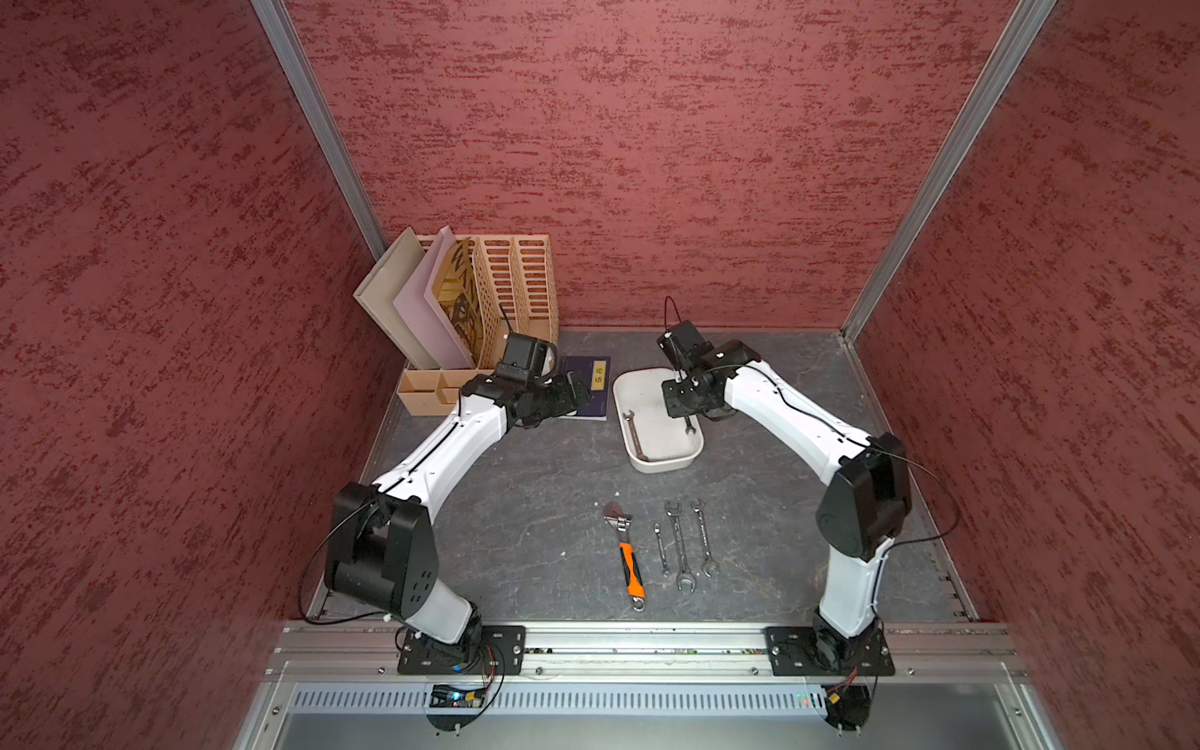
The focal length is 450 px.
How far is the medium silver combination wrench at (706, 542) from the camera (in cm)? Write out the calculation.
True span ≈ 13.5 cm
Endpoints: (700, 506), (712, 578)
Span in the image = √((712 − 700)² + (578 − 506)²) = 73 px
Depth = focal length × true span ÷ span in the image = 450 × 13.5 ÷ 73 = 83.2 cm
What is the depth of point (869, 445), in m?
0.504
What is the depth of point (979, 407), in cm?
83.9
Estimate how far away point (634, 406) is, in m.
1.076
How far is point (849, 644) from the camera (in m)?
0.637
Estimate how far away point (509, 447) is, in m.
1.006
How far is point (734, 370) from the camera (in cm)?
60.8
